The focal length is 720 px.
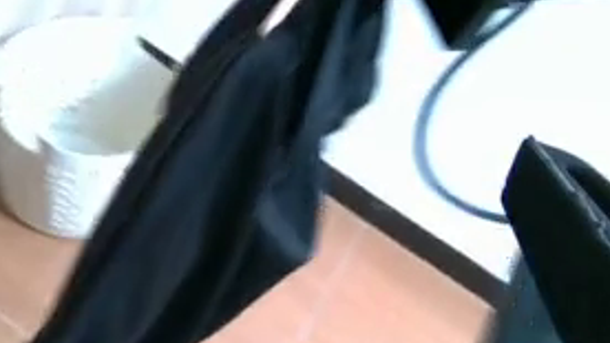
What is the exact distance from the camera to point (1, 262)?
1.428 meters

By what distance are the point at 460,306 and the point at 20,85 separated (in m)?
1.209

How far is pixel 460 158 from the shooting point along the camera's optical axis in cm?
175.1

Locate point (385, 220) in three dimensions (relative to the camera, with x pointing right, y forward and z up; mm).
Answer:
(202, 1936, -129)

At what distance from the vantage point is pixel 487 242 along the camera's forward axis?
6.093ft

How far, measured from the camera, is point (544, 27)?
1.521 meters

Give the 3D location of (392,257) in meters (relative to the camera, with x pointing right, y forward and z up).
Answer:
(0.218, 1.919, -0.226)

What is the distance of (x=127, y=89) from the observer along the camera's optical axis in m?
1.651

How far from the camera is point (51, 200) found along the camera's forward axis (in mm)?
1406

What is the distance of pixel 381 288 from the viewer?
1.830 m

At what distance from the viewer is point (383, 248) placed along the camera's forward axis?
75.68 inches

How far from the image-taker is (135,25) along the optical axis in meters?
1.619

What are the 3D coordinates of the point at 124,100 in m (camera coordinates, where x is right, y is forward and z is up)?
(-0.427, 1.657, 0.167)

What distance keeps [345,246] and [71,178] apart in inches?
30.91
